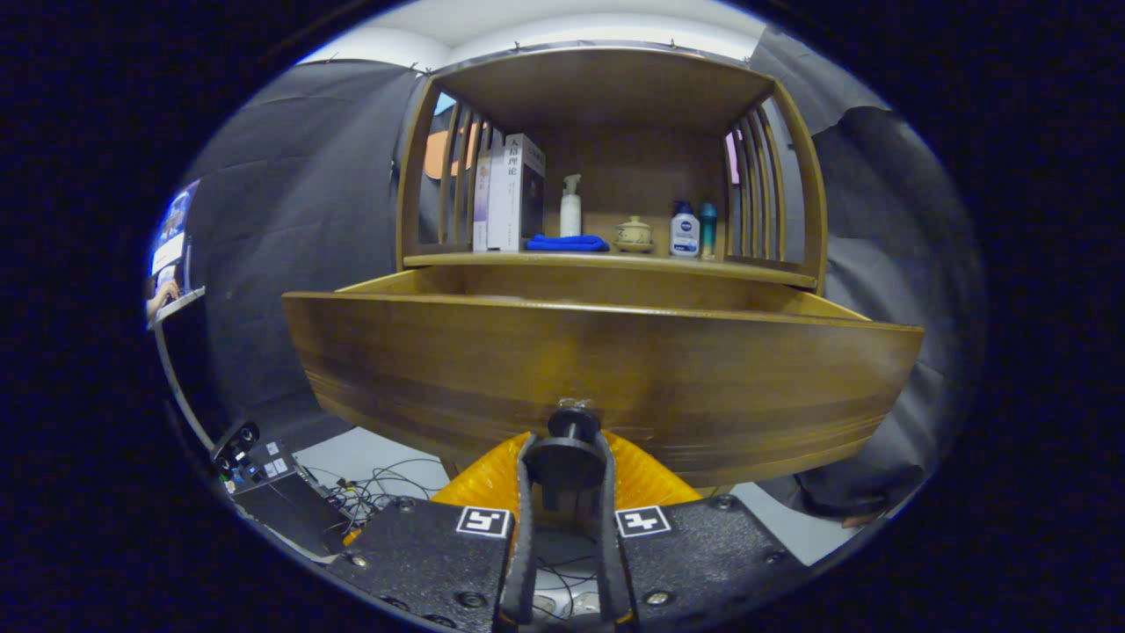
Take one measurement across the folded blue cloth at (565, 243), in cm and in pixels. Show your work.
Actual size ≈ 15.0 cm
Edges: (525, 243), (608, 243)
Size in pixels = 608 - 525 = 83 px
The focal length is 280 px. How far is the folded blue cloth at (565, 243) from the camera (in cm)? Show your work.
Depth = focal length × actual size / size in pixels = 280 × 15.0 / 83 = 50.6 cm
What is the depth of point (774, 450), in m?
0.134
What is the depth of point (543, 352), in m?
0.130
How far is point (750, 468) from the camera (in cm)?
13.9
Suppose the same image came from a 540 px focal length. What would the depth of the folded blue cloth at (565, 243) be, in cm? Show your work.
Depth = focal length × actual size / size in pixels = 540 × 15.0 / 83 = 97.6 cm
